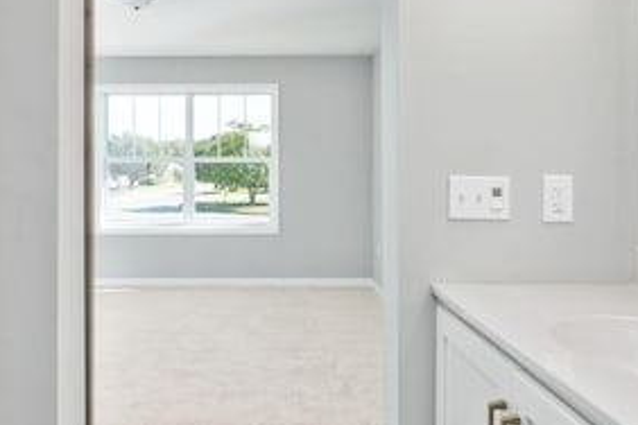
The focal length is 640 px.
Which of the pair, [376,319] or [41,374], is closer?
[41,374]

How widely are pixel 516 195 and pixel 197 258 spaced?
568cm

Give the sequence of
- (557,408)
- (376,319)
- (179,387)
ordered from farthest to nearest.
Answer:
(376,319) > (179,387) > (557,408)

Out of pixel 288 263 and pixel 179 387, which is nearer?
pixel 179 387

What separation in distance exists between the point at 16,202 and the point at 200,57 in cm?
547

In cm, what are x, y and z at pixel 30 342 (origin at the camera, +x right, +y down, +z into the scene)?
(-82, 36, 179)

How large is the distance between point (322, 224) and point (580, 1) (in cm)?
553

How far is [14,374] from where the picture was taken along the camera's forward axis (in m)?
1.79

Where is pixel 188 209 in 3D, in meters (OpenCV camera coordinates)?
(-1.50, -0.05, 7.22)

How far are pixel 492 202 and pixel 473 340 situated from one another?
510 mm

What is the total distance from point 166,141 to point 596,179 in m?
5.81

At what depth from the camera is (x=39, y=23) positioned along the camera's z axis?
1736 millimetres

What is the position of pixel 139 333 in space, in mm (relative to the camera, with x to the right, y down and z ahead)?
(-1437, 945, 5068)

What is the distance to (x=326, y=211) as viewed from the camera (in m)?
7.28

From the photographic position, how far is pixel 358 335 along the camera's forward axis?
5.14 meters

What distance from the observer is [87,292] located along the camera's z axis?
2050mm

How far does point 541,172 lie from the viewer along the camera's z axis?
1894mm

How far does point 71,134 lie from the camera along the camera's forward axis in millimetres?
1853

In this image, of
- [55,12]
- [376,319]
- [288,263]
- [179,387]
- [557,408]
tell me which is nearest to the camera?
[557,408]

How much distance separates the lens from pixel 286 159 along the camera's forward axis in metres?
7.17

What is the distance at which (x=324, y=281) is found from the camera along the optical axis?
24.0ft

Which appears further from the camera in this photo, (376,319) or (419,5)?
(376,319)

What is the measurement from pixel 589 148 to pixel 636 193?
19 centimetres
